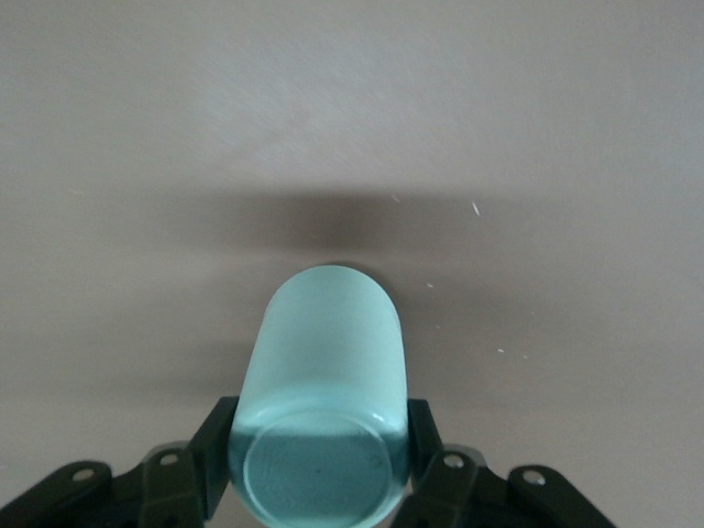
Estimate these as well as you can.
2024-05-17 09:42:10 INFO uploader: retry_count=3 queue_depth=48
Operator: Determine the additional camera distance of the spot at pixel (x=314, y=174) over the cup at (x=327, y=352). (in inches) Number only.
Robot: 2.5
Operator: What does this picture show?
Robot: A pale blue-green cup sits between two black gripper fingers in front of a plain greyish surface with a few small white specks.
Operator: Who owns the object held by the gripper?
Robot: The photo can't show who owns it, so I can't tell.
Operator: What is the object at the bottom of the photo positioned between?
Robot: It is between the two black gripper fingers.
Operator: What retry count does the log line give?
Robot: 3 retries
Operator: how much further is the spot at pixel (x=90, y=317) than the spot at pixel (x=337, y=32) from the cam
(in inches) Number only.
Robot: 1.3
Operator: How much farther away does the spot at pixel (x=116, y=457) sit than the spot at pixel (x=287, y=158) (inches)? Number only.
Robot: 1.6
